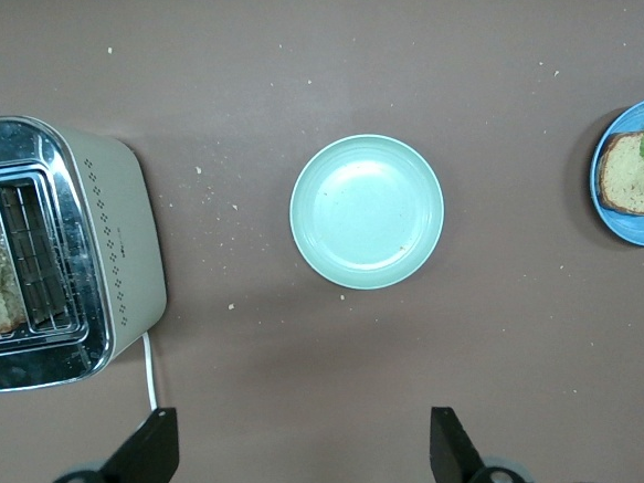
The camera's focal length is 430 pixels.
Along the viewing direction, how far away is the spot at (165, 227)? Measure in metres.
0.57 metres.
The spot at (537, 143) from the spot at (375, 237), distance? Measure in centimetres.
25 centimetres.
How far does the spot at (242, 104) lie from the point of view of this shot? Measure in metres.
0.55 metres.
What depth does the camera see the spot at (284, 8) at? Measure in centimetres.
54 centimetres.
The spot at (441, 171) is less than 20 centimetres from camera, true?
No.
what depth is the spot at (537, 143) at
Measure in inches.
22 inches.
